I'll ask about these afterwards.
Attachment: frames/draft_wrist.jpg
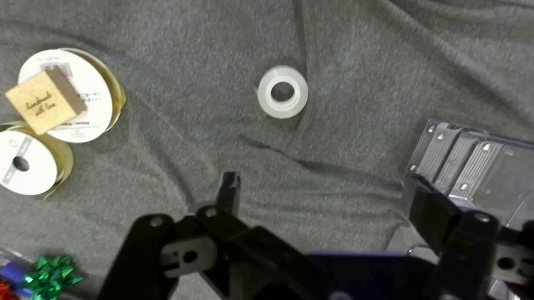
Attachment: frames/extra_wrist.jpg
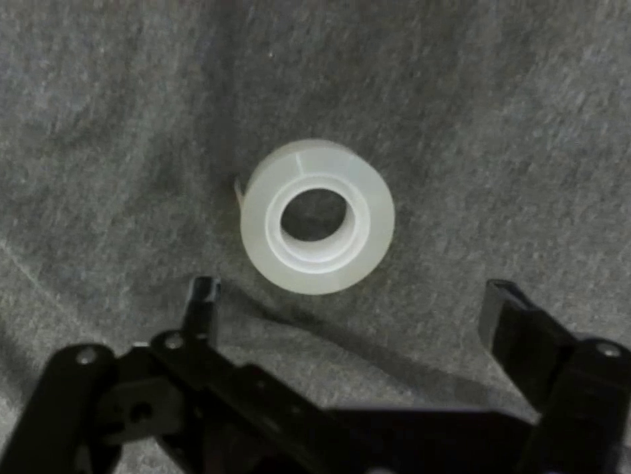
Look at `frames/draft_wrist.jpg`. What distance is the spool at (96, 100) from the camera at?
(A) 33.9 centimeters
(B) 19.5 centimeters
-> A
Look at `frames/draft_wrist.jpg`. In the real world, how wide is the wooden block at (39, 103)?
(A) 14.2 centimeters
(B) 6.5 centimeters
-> B
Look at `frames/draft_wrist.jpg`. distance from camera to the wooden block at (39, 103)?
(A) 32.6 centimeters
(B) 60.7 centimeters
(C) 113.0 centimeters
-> A
